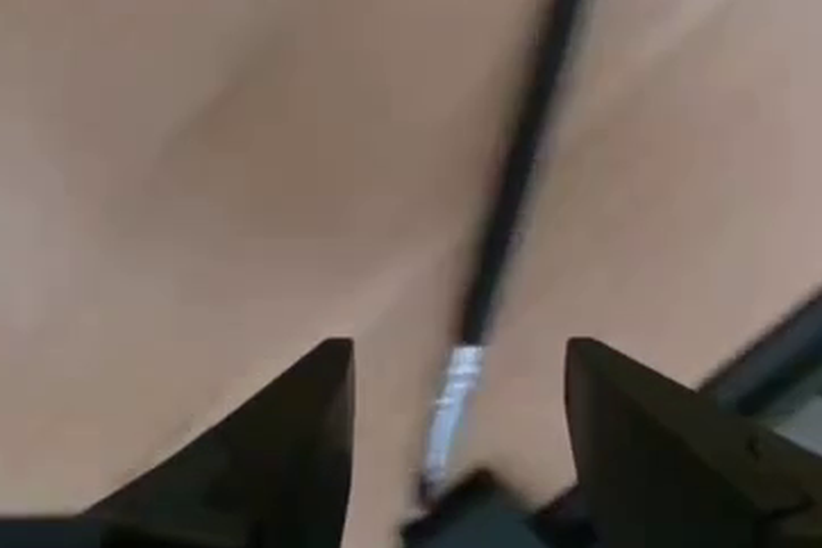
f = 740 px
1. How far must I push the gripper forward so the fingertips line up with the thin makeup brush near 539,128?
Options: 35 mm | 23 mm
35 mm
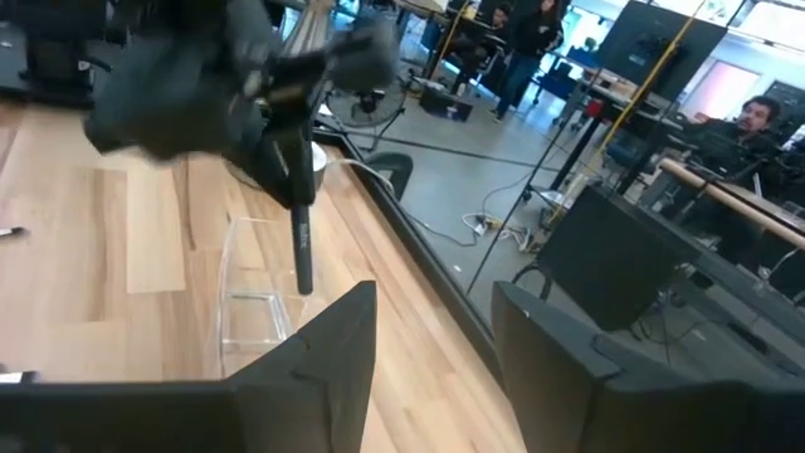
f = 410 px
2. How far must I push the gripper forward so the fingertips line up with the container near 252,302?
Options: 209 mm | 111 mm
209 mm
